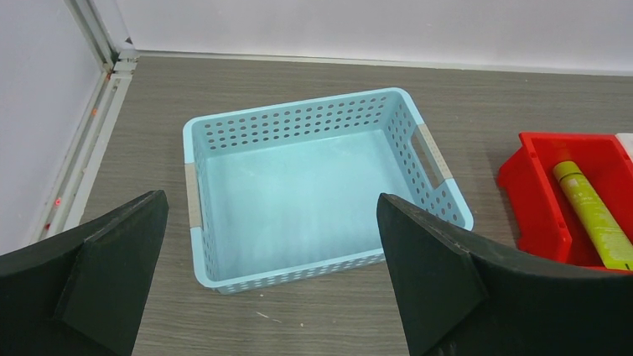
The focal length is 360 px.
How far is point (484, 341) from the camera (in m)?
0.074
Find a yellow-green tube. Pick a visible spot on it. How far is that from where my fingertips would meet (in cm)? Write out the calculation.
Where the fingertips would meet: at (269, 201), depth ≈ 14.9 cm
Yellow-green tube: at (611, 243), depth ≈ 40.9 cm
Forward = object depth - fingertip depth = 40.9 - 14.9 = 26.0 cm
Right of the fingertips ≈ 38.4 cm
Down from the fingertips ≈ 8.0 cm
Straight-line distance = √(forward² + right² + down²) = √(26.0² + 38.4² + 8.0²) = 47.1 cm
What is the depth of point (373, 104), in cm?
49.6
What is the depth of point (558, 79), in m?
0.611
